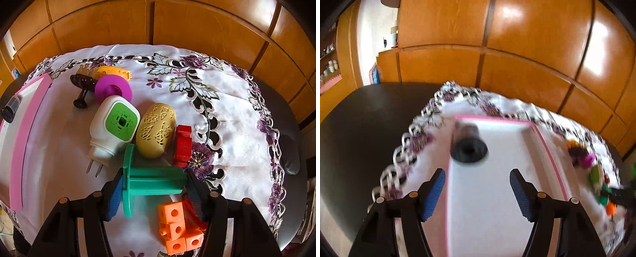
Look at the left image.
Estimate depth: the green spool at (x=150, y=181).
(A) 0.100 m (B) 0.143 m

(A)

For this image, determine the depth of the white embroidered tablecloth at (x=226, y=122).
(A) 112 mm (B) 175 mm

(B)

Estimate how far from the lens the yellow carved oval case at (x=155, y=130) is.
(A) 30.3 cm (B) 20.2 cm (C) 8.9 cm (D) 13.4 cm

(D)

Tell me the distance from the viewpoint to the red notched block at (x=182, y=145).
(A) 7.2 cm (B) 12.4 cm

(B)

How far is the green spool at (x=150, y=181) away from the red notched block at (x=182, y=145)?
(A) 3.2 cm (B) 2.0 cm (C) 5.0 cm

(C)

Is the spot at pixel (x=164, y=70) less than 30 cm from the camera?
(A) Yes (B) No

(A)

